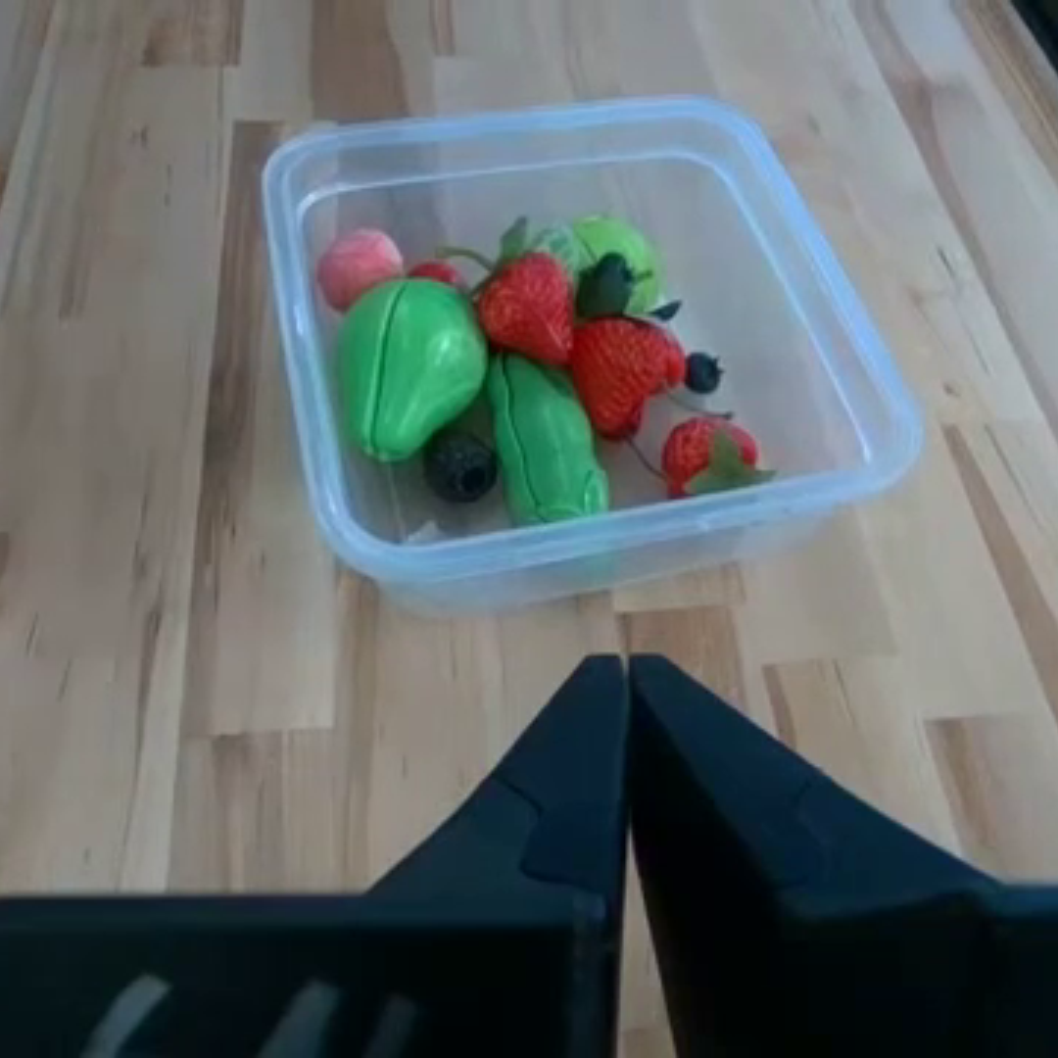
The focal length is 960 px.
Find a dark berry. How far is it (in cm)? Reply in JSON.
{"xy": [456, 456], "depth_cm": 31.5}
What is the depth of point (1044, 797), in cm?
28.9
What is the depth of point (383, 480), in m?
0.324
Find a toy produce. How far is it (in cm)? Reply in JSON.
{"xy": [412, 348], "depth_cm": 30.2}
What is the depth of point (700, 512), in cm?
25.8
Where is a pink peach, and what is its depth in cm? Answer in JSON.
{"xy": [360, 263], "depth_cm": 32.1}
